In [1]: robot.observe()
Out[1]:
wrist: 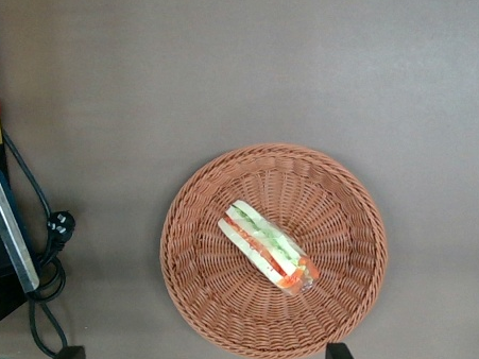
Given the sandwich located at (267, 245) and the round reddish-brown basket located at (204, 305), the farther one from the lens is the round reddish-brown basket.
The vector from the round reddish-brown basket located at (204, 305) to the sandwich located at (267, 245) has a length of 15 cm.
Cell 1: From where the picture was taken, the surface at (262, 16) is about 54 cm away.
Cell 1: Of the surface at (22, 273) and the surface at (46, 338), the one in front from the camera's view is the surface at (22, 273).
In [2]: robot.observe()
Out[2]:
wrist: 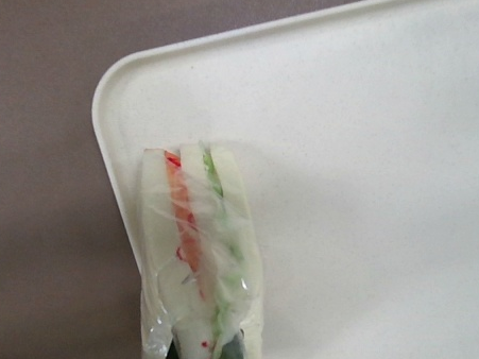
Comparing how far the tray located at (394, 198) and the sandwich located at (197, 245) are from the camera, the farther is the tray.
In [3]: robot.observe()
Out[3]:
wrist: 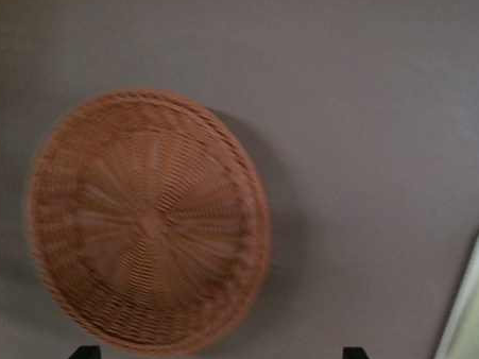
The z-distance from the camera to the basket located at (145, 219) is 49 cm.
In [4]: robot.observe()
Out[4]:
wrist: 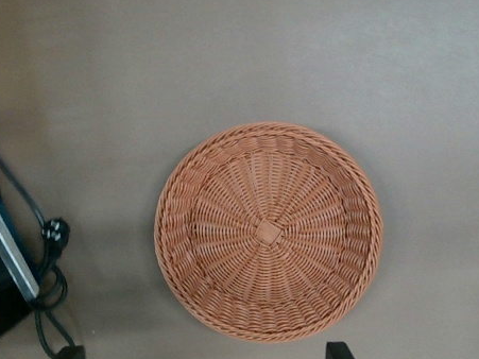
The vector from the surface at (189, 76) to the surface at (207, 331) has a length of 37 cm.
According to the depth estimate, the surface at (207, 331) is 61 cm from the camera.
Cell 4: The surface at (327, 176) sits 55 cm from the camera.
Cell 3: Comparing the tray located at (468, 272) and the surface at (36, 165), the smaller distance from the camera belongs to the tray located at (468, 272).
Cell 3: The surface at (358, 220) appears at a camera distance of 43 cm.
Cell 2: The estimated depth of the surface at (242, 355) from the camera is 13 cm.
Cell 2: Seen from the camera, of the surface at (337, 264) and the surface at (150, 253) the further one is the surface at (337, 264).
